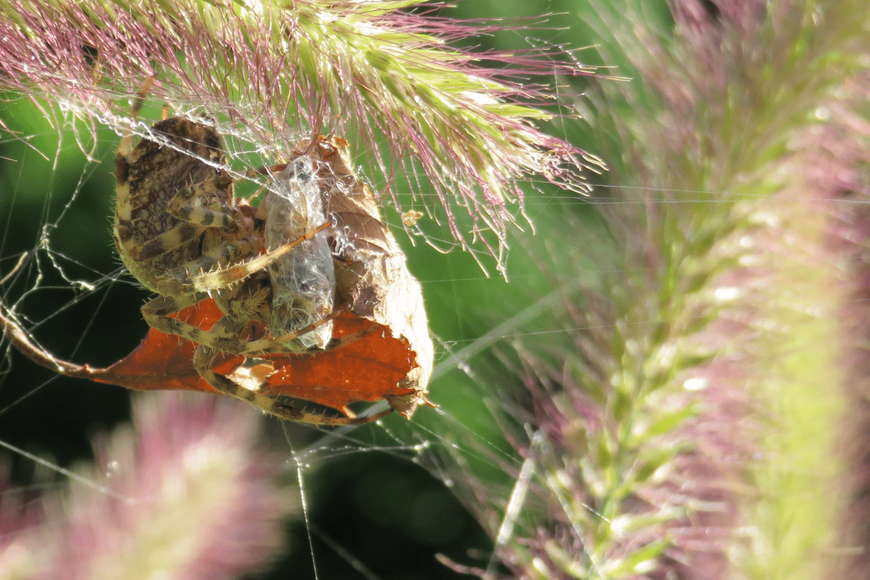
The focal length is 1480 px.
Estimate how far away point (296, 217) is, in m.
0.099
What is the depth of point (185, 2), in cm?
9.6
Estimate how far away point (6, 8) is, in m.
0.096
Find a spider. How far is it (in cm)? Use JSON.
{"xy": [226, 254], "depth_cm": 10.2}
